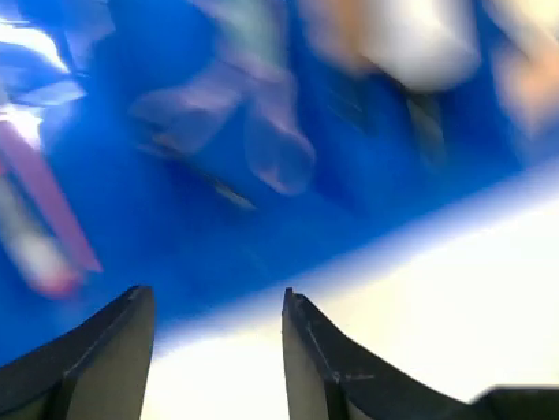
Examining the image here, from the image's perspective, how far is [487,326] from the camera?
1.200ft

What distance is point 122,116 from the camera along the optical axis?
0.815ft

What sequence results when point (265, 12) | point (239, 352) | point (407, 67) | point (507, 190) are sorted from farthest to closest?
point (239, 352) → point (507, 190) → point (265, 12) → point (407, 67)

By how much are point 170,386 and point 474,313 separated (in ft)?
0.665

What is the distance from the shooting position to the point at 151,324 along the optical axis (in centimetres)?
14.4

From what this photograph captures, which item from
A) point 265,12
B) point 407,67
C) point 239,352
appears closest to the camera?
point 407,67

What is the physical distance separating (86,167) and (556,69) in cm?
23.5

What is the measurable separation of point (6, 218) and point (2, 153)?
0.030m

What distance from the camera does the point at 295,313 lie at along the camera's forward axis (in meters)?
0.121

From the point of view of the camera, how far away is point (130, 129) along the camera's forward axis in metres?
0.251

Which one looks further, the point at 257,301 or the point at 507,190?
the point at 507,190

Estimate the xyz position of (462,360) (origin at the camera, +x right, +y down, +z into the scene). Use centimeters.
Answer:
(12.3, 10.2, 36.6)

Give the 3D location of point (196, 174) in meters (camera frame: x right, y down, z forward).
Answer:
(-0.042, -0.018, 0.266)

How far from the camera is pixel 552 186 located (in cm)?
35.5

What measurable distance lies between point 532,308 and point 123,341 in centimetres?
33.7

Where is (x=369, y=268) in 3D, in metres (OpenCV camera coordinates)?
(0.053, 0.035, 0.323)

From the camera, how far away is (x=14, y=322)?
22.0 centimetres

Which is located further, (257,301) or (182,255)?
(182,255)

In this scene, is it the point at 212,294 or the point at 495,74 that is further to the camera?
the point at 495,74

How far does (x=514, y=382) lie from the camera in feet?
1.274

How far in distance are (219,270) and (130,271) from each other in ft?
0.164

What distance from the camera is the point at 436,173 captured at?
0.283m
